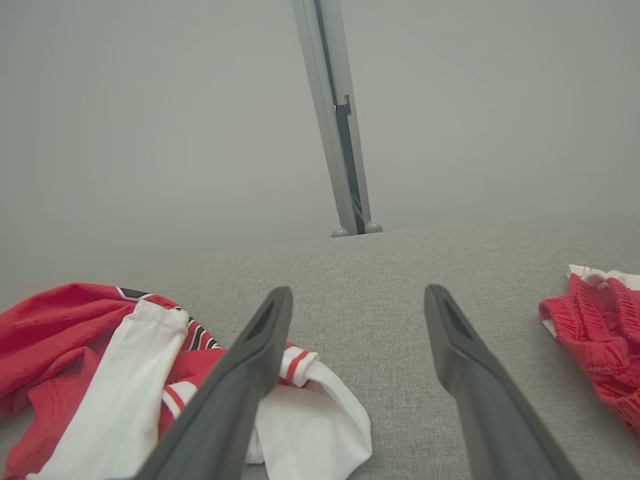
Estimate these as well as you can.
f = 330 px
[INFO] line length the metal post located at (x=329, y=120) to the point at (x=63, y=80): 0.492 m
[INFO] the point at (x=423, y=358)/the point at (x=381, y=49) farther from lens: the point at (x=381, y=49)
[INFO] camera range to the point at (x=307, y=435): 0.175 m
